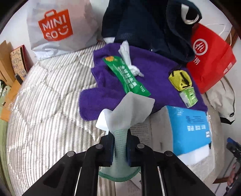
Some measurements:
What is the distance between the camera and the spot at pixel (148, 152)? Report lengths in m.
0.068 m.
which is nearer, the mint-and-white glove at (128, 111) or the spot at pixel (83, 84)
The mint-and-white glove at (128, 111).
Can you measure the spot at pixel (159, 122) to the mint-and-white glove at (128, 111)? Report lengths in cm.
7.8 cm.
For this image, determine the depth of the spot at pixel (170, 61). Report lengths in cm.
27.5 cm.
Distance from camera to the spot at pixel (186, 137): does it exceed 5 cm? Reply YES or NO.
YES.
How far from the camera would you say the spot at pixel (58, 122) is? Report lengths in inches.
5.6 in.
